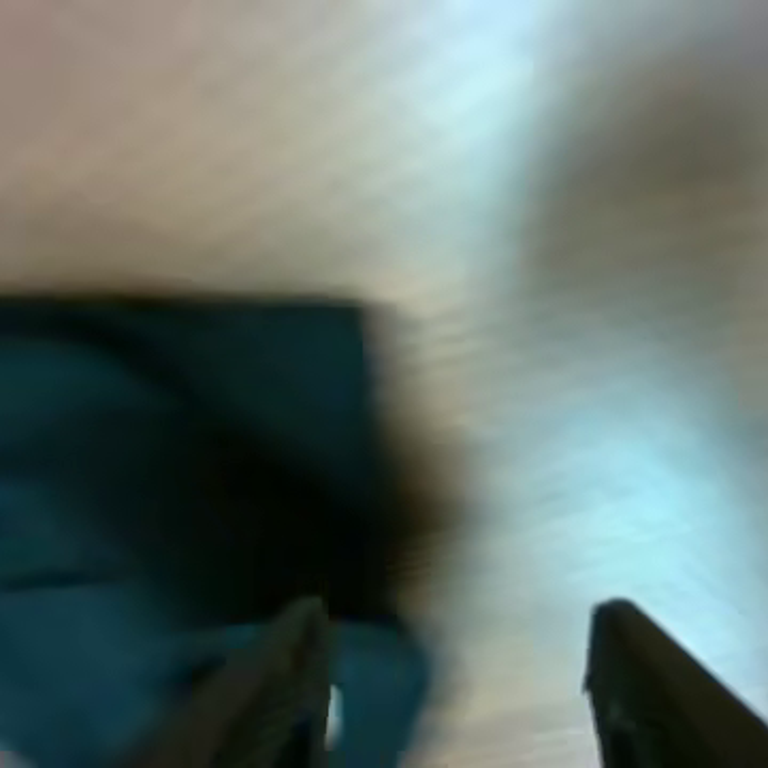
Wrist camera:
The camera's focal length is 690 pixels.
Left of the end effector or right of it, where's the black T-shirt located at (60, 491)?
Left.
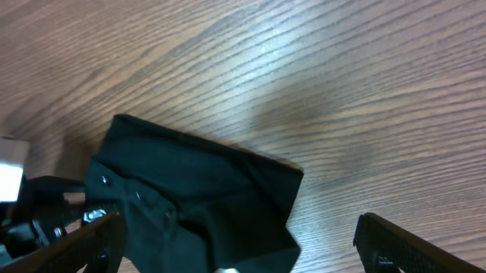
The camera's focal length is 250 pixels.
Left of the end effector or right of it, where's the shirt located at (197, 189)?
Left.
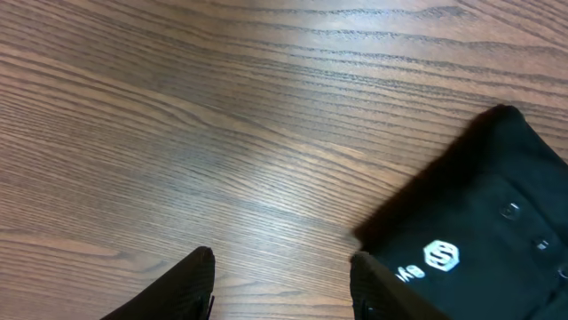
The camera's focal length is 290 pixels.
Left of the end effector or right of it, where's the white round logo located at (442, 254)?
Right.
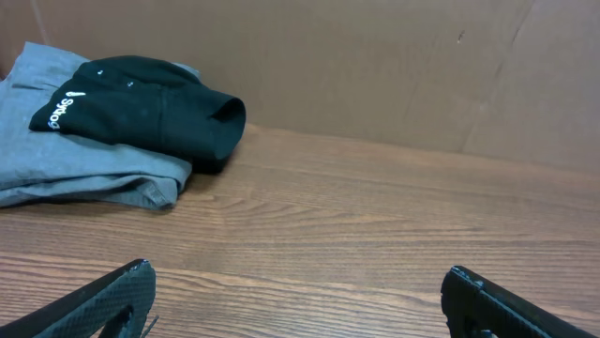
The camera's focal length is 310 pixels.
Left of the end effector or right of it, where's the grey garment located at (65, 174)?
Left.
